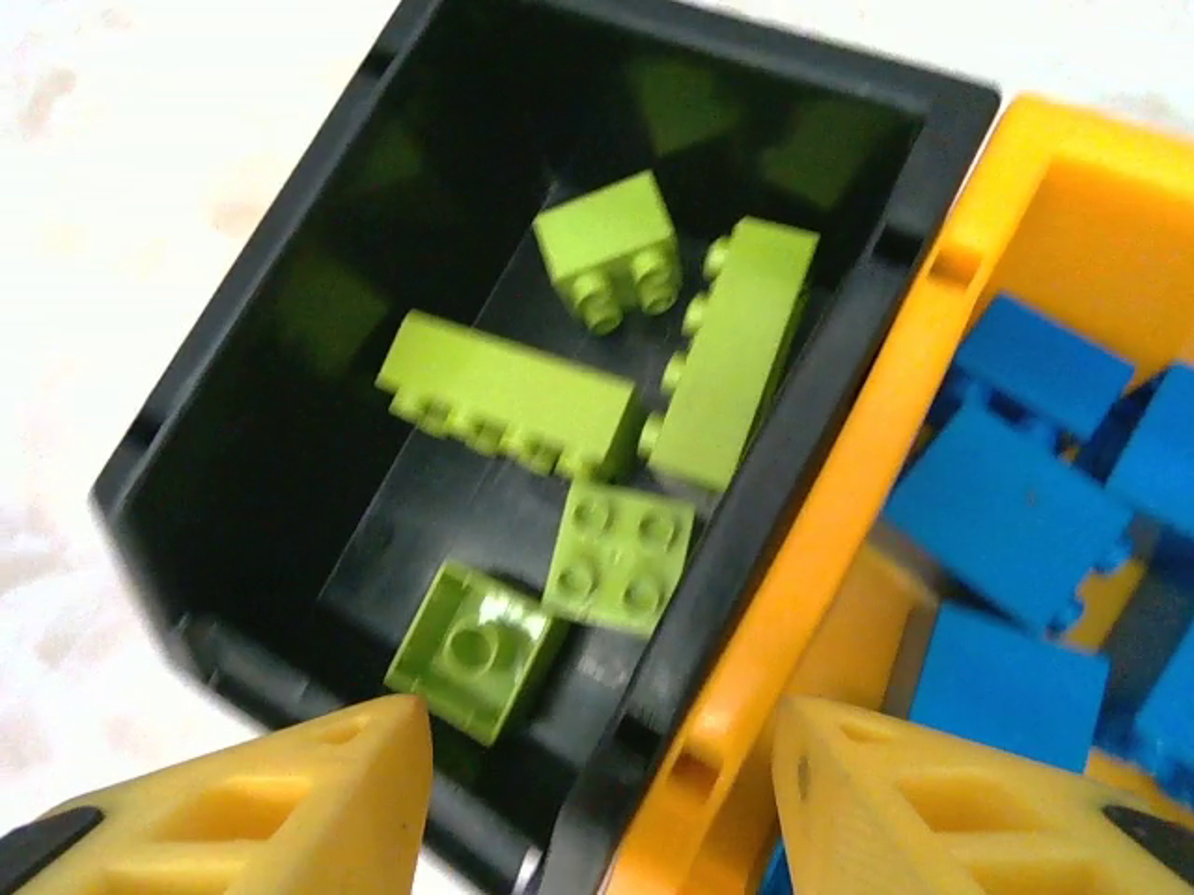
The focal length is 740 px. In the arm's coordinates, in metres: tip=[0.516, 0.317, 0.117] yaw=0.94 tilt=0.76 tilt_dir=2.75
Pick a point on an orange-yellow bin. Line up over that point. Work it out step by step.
Orange-yellow bin: at (1071, 219)
Spot straight below the gripper: (629, 722)
Offset right in the image ≈ 0.078 m
Offset up in the image ≈ 0.083 m
Image right, in the arm's axes = (cos(yaw), sin(yaw)) = (cos(0.94), sin(0.94)) = (0.590, 0.808)
Image up, in the arm's axes = (-sin(yaw), cos(yaw)) = (-0.808, 0.590)
Move = offset right * image right + offset up * image up = 0.078 * (0.590, 0.808) + 0.083 * (-0.808, 0.590) = (-0.021, 0.112) m
Target = tip + move = (0.516, 0.317) + (-0.021, 0.112) = (0.495, 0.429) m
Distance to move = sqrt((-0.021)^2 + 0.112^2) = 0.114 m
Already lined up (within 0.02 m)? 0.114 >= 0.02, so no
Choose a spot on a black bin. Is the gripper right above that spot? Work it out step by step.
Black bin: at (284, 517)
Spot straight below the gripper: (629, 722)
Offset right in the image ≈ -0.095 m
Offset up in the image ≈ 0.044 m
Image right, in the arm's axes = (cos(yaw), sin(yaw)) = (cos(0.94), sin(0.94)) = (0.590, 0.808)
Image up, in the arm's axes = (-sin(yaw), cos(yaw)) = (-0.808, 0.590)
Move = offset right * image right + offset up * image up = -0.095 * (0.590, 0.808) + 0.044 * (-0.808, 0.590) = (-0.092, -0.051) m
Target = tip + move = (0.516, 0.317) + (-0.092, -0.051) = (0.424, 0.266) m
Distance to move = sqrt((-0.092)^2 + (-0.051)^2) = 0.105 m
Lined up (within 0.02 m)? 0.105 >= 0.02, so no
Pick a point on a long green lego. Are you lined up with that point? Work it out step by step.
Long green lego: at (739, 325)
Spot straight below the gripper: (629, 722)
Offset right in the image ≈ 0.019 m
Offset up in the image ≈ 0.084 m
Image right, in the arm's axes = (cos(yaw), sin(yaw)) = (cos(0.94), sin(0.94)) = (0.590, 0.808)
Image up, in the arm's axes = (-sin(yaw), cos(yaw)) = (-0.808, 0.590)
Move = offset right * image right + offset up * image up = 0.019 * (0.590, 0.808) + 0.084 * (-0.808, 0.590) = (-0.057, 0.065) m
Target = tip + move = (0.516, 0.317) + (-0.057, 0.065) = (0.459, 0.382) m
Distance to move = sqrt((-0.057)^2 + 0.065^2) = 0.086 m
Lined up (within 0.02 m)? 0.086 >= 0.02, so no
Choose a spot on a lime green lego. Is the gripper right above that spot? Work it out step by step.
Lime green lego: at (607, 243)
Spot straight below the gripper: (629, 722)
Offset right in the image ≈ -0.012 m
Offset up in the image ≈ 0.109 m
Image right, in the arm's axes = (cos(yaw), sin(yaw)) = (cos(0.94), sin(0.94)) = (0.590, 0.808)
Image up, in the arm's axes = (-sin(yaw), cos(yaw)) = (-0.808, 0.590)
Move = offset right * image right + offset up * image up = -0.012 * (0.590, 0.808) + 0.109 * (-0.808, 0.590) = (-0.095, 0.055) m
Target = tip + move = (0.516, 0.317) + (-0.095, 0.055) = (0.421, 0.372) m
Distance to move = sqrt((-0.095)^2 + 0.055^2) = 0.110 m
Lined up (within 0.02 m)? 0.110 >= 0.02, so no
